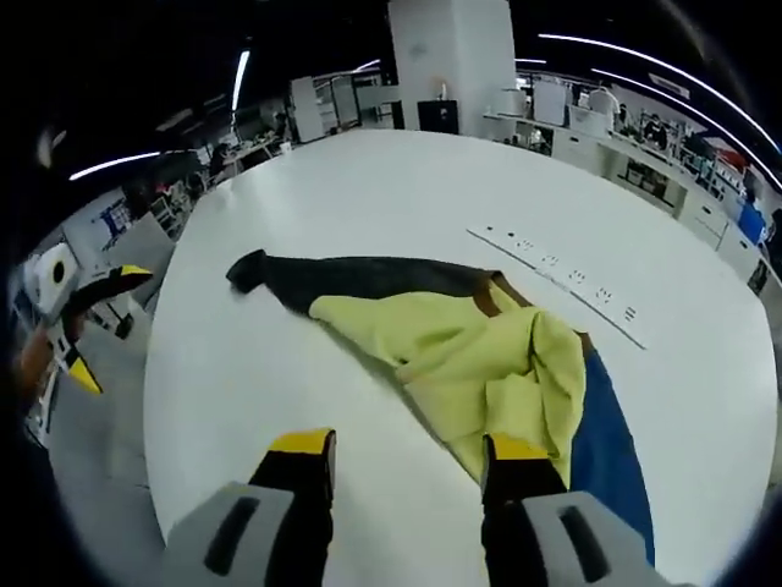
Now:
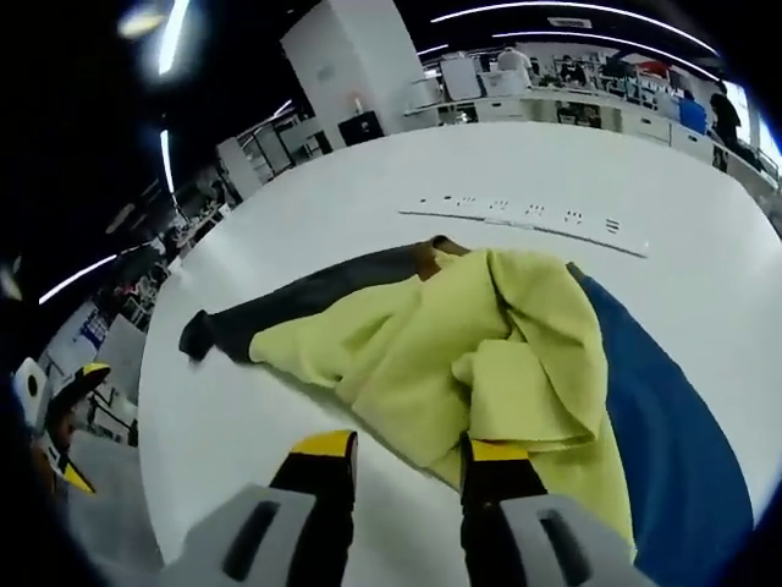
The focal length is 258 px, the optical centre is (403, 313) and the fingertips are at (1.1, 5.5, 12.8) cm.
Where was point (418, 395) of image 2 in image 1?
[459, 392]
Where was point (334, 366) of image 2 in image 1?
[403, 352]
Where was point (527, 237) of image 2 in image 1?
[562, 297]
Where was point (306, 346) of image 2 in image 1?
[380, 328]
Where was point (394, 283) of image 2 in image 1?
[450, 296]
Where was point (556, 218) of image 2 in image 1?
[590, 291]
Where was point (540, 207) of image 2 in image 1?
[581, 275]
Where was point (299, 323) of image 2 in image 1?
[372, 304]
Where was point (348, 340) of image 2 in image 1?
[422, 338]
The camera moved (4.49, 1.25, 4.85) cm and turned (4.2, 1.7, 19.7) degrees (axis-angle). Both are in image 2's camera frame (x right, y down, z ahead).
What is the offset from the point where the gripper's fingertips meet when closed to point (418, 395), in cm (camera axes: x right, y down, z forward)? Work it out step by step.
In image 1: (459, 392)
Lens distortion: too large to triangulate
Depth ≈ 12.2 cm
Right of the camera = (x − centre x) × depth / focal length = (418 − 403) × 12.2 / 258 = 0.7 cm
Down from the camera = (y − centre y) × depth / focal length = (395 − 313) × 12.2 / 258 = 3.9 cm
From the fingertips = (right, down, depth) − fingertips = (0.7, 3.9, 12.2) − (1.1, 5.5, 12.8) = (-0.4, -1.6, -0.6) cm
Would the fingertips close on that exact spot? maybe
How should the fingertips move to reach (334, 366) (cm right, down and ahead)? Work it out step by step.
In image 1: (403, 352)
Lens distortion: small
Without the rotation = (403, 352) rotated by (-4.2, -1.7, -19.7) degrees = (412, 370)
Parallax in x = 412 − 334 = 78 px
Pixels from centre = 412 − 403 = 9 px
Depth = (focal length × move right − pixels from centre × move ahead) / parallax = (258 × 4.49 − 9 × 4.85) / 78 = (1158.42 − 43.65) / 78 = 1114.77 / 78 = 14.3 cm
Right of the camera ≈ -4.0 cm
Down from the camera ≈ 3.1 cm
From the fingertips = (right, down, depth) − fingertips = (-4.0, 3.1, 14.3) − (1.1, 5.5, 12.8) = (-5.1, -2.4, 1.5) cm
Would the fingertips close on that exact spot? no
